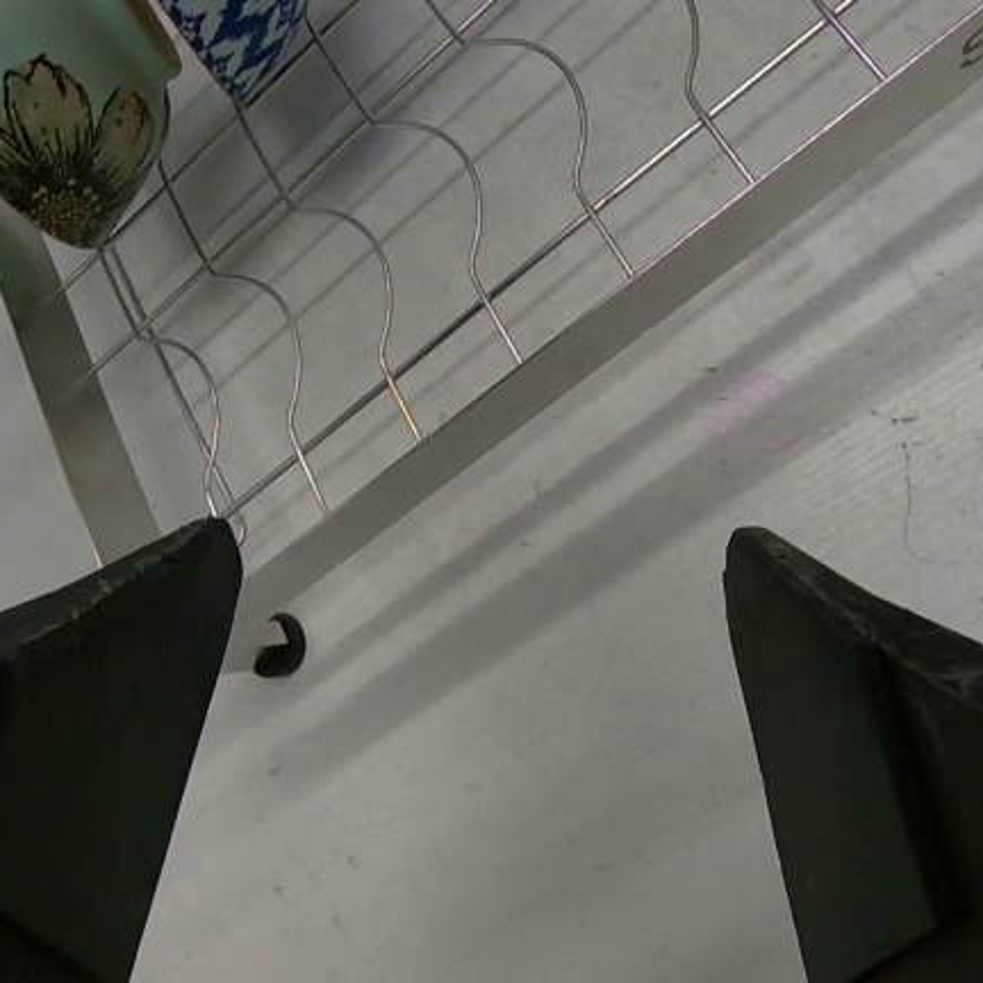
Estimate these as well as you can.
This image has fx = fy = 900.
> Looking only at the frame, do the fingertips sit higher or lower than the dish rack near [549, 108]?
Lower
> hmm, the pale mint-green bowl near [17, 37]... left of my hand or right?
Left
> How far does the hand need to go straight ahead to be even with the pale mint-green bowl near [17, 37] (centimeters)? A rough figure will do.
17 centimeters
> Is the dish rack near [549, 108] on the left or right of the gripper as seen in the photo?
Right
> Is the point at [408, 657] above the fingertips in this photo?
No
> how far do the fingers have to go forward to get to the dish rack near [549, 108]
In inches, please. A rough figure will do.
8 inches
